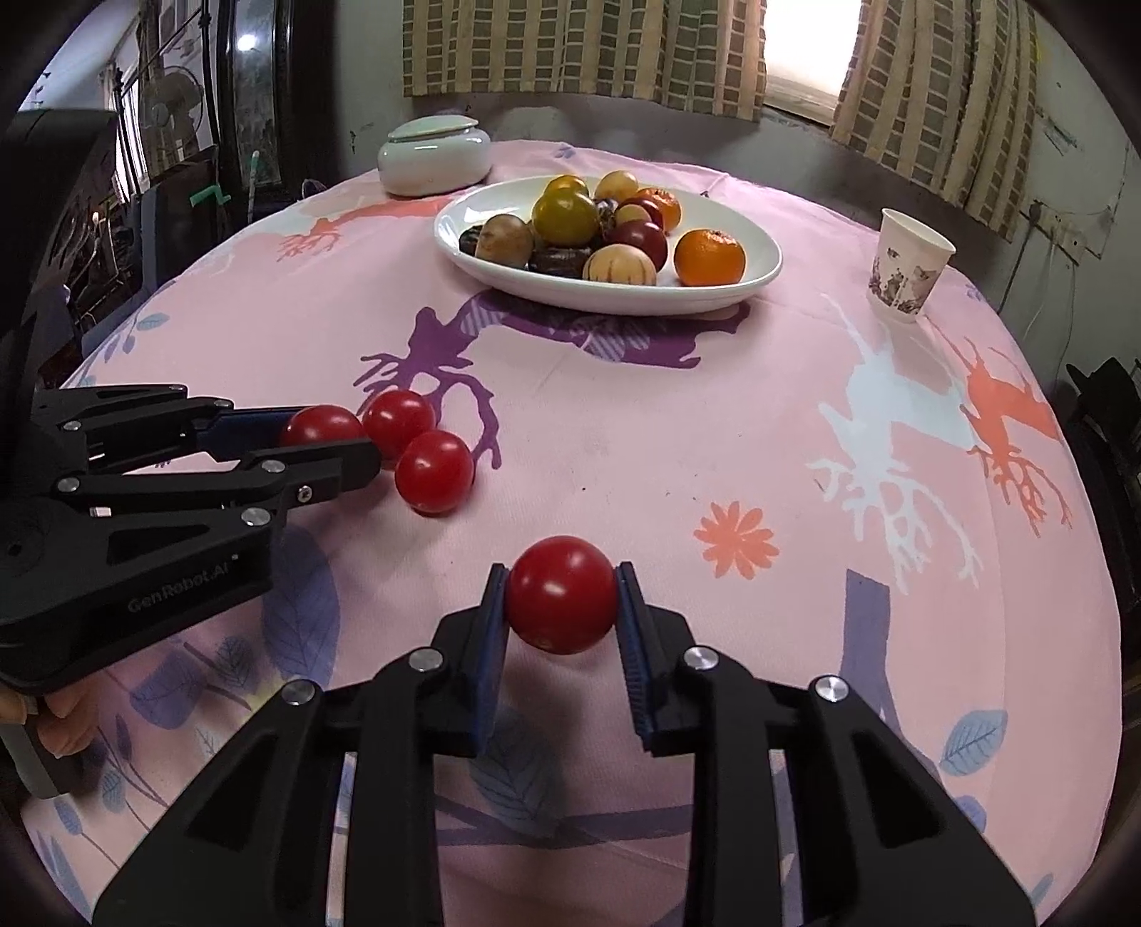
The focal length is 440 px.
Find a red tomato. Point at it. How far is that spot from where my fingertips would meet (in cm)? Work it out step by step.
Where the fingertips would meet: pixel (569, 586), depth ≈ 12.9 cm
Red tomato: pixel (560, 603), depth ≈ 10.1 cm
Ahead = object depth - fingertip depth = 10.1 - 12.9 = -2.8 cm
Right of the fingertips ≈ -0.2 cm
Down from the fingertips ≈ -0.4 cm
Total distance = √(ahead² + right² + down²) = √((-2.8)² + (-0.2)² + (-0.4)²) = 2.8 cm
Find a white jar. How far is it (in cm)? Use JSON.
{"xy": [429, 155], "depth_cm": 37.3}
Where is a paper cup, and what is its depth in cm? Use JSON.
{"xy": [913, 252], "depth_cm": 23.1}
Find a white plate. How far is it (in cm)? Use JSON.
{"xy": [517, 197], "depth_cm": 34.1}
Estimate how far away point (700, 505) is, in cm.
16.5
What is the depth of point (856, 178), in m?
0.658
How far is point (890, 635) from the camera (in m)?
0.127
